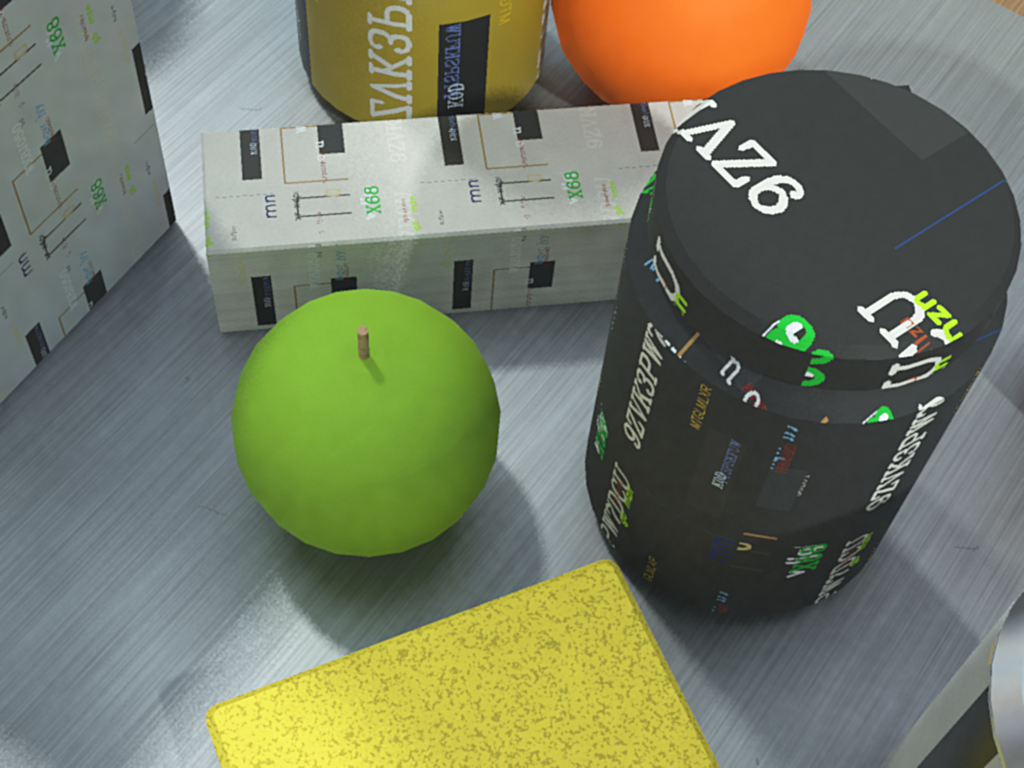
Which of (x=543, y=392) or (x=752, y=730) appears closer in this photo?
(x=752, y=730)

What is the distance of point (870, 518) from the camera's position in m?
0.346

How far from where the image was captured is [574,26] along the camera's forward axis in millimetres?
435

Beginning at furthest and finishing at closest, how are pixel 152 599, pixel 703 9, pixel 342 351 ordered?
pixel 703 9 > pixel 152 599 > pixel 342 351

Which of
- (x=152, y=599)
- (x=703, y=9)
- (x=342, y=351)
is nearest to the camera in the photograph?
(x=342, y=351)

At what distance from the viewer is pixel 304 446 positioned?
0.345 meters

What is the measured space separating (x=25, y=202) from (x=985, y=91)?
0.295 m

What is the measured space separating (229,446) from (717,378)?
0.153 metres

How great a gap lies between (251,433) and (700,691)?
125mm

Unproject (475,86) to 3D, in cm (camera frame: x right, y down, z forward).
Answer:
(-1.1, -8.6, 44.3)

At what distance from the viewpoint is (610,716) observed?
0.342 metres

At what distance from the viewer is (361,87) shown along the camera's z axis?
0.444 m

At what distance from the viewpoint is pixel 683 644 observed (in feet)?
1.247

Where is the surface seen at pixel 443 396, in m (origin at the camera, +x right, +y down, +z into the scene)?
(-0.016, 0.003, 0.350)

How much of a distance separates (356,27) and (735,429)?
17.9 centimetres

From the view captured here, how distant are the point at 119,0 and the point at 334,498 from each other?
0.129 meters

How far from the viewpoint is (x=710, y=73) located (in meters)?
0.427

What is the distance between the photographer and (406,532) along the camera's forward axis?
14.04 inches

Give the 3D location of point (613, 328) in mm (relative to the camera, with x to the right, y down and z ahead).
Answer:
(23, -12, 342)

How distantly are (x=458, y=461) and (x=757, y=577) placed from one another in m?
0.075

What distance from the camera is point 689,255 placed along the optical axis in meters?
0.295

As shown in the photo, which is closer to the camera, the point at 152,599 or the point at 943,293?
the point at 943,293

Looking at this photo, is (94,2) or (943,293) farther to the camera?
(94,2)
